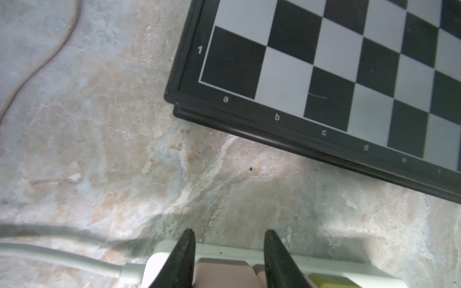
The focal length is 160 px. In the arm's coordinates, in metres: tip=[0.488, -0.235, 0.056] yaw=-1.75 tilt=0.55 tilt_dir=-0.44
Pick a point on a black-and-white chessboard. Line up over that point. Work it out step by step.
Black-and-white chessboard: pixel (338, 75)
Where the gripper would land: (219, 211)
Gap right in the picture ≈ 0.087 m
Gap up in the picture ≈ 0.102 m
Picture right, in the arm's axes = (cos(yaw), sin(yaw)) = (cos(-1.75), sin(-1.75)) = (-0.178, -0.984)
Picture up, in the arm's axes = (-sin(yaw), cos(yaw)) = (0.984, -0.178)
Move = gap right · picture right + gap up · picture up = 0.087 · (-0.178, -0.984) + 0.102 · (0.984, -0.178) = (0.085, -0.104) m
Goal = tip + move = (0.488, -0.235) + (0.085, -0.104) = (0.573, -0.339) m
Length of the move = √(0.085² + (-0.104)²) = 0.134 m
Already lined up (within 0.02 m)? 0.134 ≥ 0.02, so no
